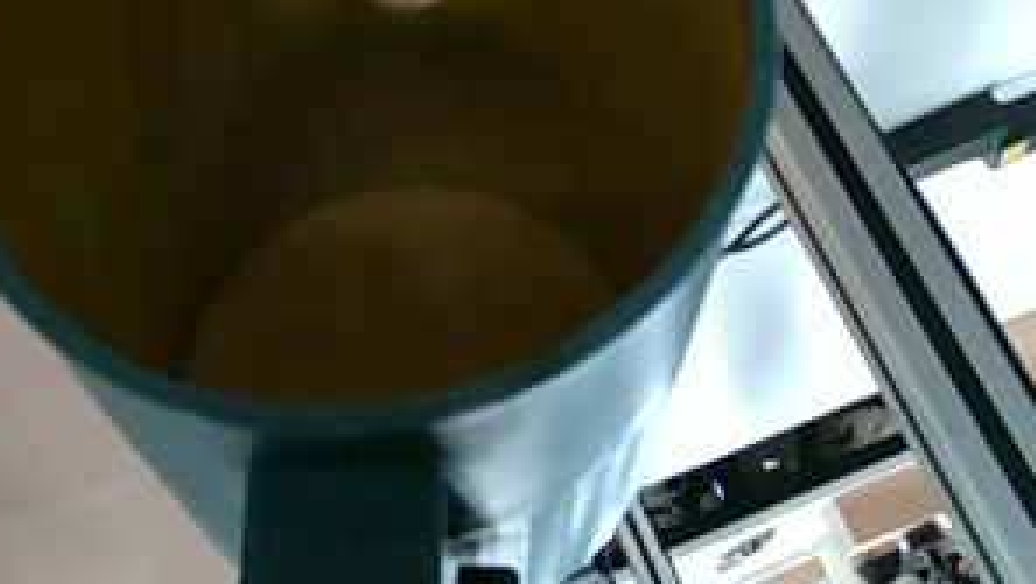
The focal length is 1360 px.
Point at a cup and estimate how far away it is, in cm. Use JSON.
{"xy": [365, 260], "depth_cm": 21.1}
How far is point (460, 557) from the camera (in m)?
0.153
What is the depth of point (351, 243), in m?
0.211
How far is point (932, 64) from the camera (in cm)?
90.8
